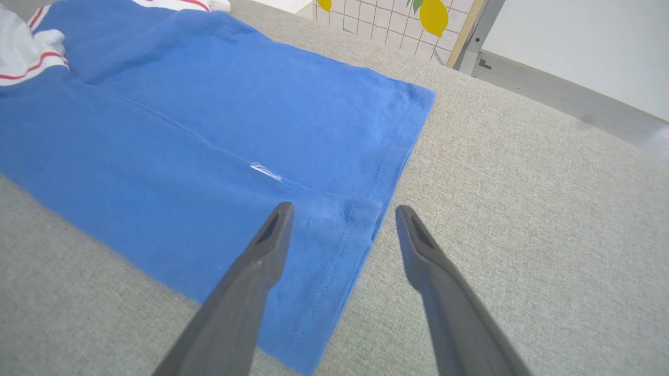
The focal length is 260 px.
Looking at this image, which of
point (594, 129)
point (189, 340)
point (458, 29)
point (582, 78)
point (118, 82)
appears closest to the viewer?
point (189, 340)

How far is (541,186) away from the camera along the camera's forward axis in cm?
21.0

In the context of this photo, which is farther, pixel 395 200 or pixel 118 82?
pixel 118 82

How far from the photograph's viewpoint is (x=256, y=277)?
0.241 feet

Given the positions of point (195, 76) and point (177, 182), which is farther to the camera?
point (195, 76)

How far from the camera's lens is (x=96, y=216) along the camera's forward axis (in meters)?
0.17

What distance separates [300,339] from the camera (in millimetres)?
145

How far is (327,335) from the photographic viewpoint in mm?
145

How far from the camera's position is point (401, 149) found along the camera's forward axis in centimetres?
21.6

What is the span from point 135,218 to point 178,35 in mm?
189

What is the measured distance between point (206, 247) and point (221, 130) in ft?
0.32

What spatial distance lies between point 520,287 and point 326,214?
0.14 m

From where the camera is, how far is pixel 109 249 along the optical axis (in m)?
0.16

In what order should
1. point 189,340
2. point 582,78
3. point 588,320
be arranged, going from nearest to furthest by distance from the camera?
point 189,340
point 588,320
point 582,78

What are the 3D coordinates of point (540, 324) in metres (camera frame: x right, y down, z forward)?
(0.128, 0.085, 0.156)

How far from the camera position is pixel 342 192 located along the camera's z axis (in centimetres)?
19.0

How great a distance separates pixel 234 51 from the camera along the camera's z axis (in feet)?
0.89

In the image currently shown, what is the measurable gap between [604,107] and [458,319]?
3.756 feet

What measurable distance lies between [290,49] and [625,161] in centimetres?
35.9

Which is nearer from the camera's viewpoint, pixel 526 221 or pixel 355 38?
pixel 526 221

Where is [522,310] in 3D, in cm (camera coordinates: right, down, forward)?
(11.8, 7.7, 15.9)

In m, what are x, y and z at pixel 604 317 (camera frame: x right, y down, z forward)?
(0.178, 0.086, 0.161)

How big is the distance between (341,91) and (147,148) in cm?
17.3
